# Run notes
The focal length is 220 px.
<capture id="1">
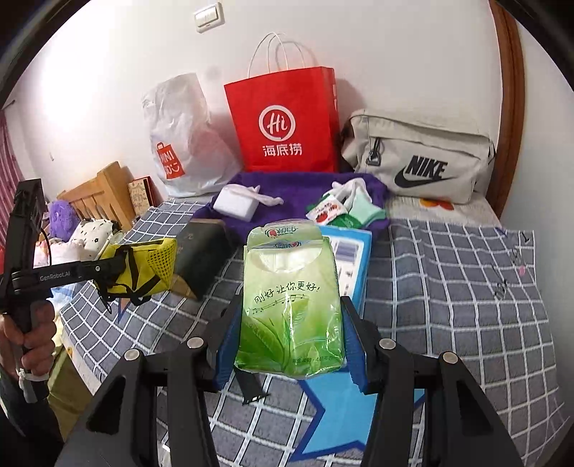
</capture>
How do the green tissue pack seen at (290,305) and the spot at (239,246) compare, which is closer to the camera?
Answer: The green tissue pack seen at (290,305).
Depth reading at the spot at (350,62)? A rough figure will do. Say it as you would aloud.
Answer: Thirty-eight centimetres.
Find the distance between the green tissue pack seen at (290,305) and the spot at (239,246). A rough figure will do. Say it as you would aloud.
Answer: Twenty-nine centimetres.
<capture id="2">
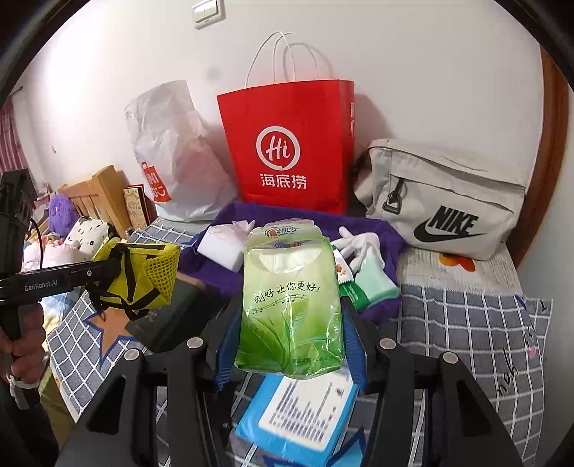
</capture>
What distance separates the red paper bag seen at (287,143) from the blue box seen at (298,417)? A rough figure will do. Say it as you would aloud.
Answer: Thirty-eight centimetres.
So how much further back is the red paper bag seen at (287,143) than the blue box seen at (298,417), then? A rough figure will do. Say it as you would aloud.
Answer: Twenty centimetres.
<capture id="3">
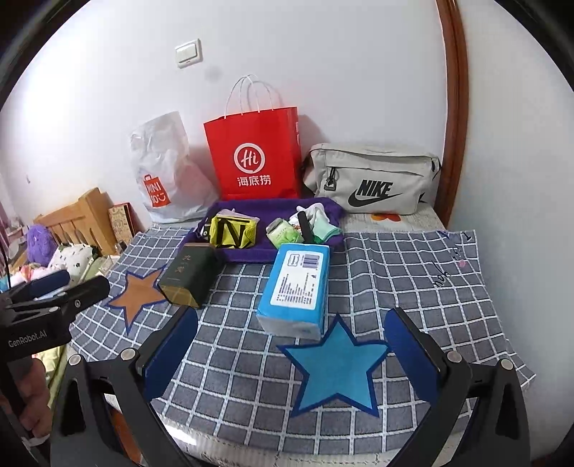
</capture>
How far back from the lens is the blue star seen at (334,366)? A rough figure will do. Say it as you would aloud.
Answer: Twenty-seven centimetres.
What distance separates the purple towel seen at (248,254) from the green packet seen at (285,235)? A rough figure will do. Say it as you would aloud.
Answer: Nine centimetres.
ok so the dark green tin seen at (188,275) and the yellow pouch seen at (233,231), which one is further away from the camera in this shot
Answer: The yellow pouch.
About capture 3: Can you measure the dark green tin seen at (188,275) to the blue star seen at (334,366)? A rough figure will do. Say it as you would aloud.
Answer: Twenty-eight centimetres.
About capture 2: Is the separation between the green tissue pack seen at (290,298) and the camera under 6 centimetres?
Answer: No.
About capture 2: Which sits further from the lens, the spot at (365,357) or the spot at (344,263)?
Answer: The spot at (344,263).
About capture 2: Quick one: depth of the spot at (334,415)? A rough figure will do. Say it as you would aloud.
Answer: Fifteen centimetres.
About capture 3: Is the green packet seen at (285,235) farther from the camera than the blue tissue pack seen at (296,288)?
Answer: Yes.
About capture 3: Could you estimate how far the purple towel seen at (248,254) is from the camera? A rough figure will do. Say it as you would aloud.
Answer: Forty-four centimetres.
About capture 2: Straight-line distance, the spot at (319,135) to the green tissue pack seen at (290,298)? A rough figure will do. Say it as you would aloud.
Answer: Thirty centimetres.
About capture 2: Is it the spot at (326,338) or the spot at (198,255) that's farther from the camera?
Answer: The spot at (198,255).
